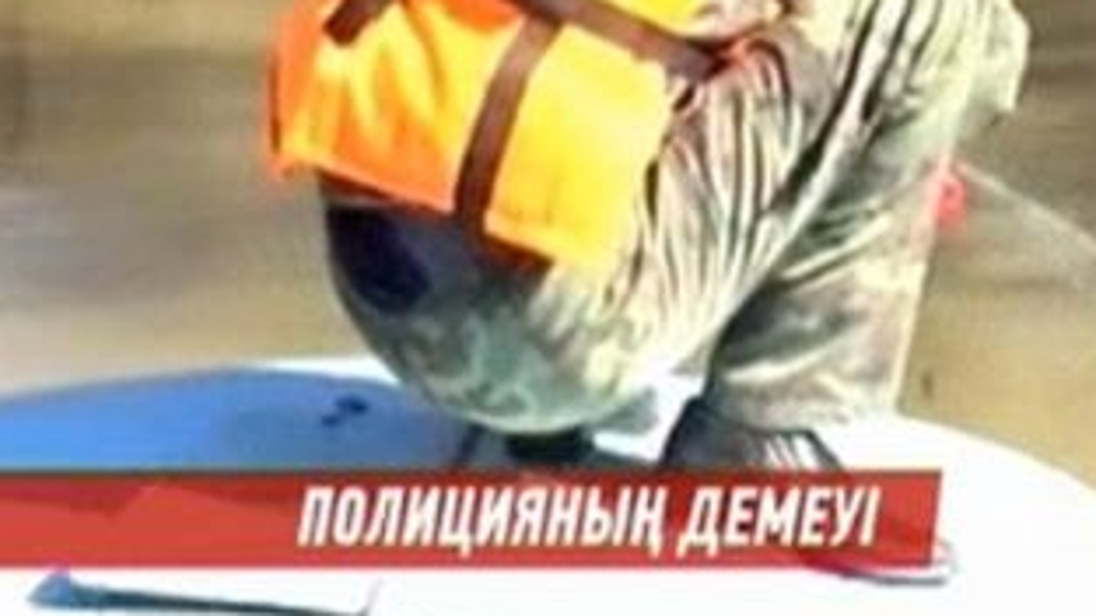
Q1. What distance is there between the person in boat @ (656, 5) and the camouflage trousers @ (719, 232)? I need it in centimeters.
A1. approx. 23.9 centimeters

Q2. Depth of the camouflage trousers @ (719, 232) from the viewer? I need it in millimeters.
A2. approx. 4148 millimeters

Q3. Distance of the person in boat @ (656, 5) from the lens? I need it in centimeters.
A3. approx. 403.2 centimeters

